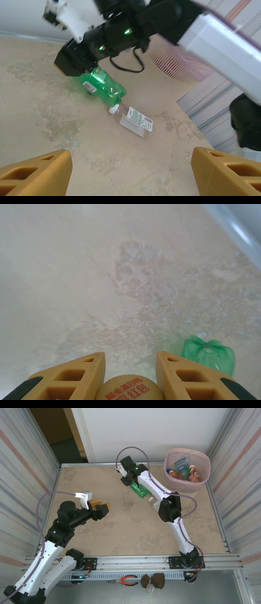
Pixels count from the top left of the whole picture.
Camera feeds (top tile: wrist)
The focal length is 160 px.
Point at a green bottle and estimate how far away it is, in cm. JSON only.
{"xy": [103, 84], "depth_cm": 36.6}
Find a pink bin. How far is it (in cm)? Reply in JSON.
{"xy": [163, 79], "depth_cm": 45.8}
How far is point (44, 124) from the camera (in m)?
0.377
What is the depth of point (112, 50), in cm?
27.5
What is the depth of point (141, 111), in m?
0.568
